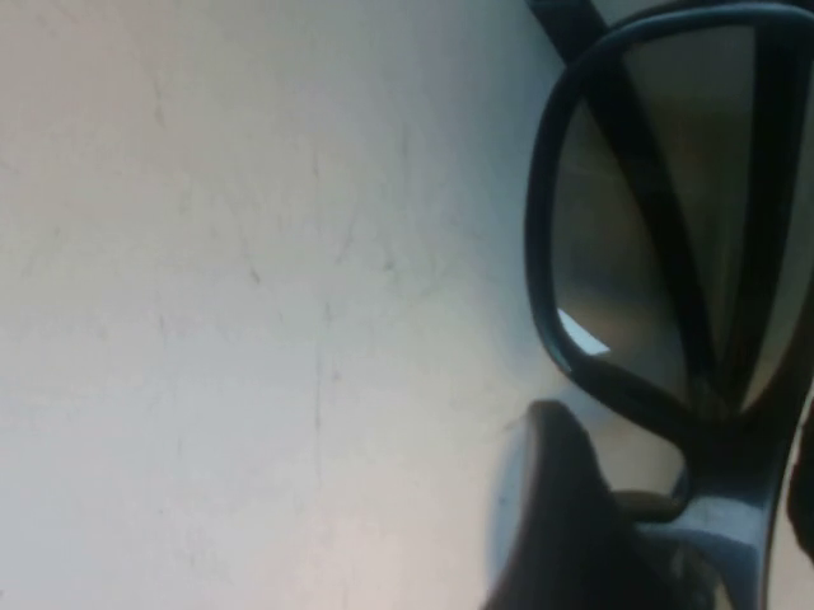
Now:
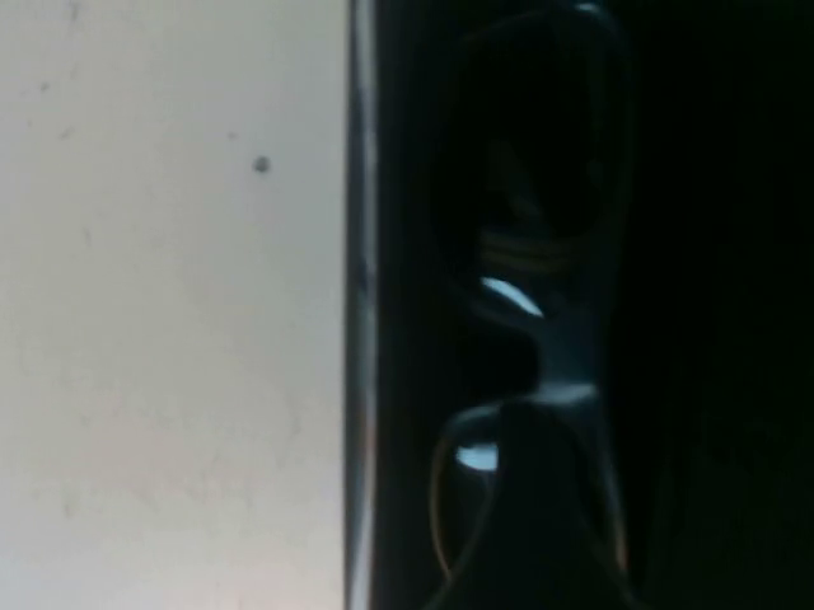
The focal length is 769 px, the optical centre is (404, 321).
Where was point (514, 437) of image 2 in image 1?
on the gripper
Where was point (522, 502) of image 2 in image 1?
on the gripper
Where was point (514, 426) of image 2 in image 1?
on the gripper
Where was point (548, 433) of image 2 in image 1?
on the gripper
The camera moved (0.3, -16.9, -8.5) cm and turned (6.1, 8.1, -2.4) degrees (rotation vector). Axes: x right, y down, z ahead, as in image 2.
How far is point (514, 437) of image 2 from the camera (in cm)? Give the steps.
In image 1: it moves with the camera, so can't triangulate
Depth ≈ 10.0 cm
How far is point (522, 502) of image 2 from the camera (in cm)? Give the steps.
In image 1: it moves with the camera, so can't triangulate
Depth ≈ 8.1 cm
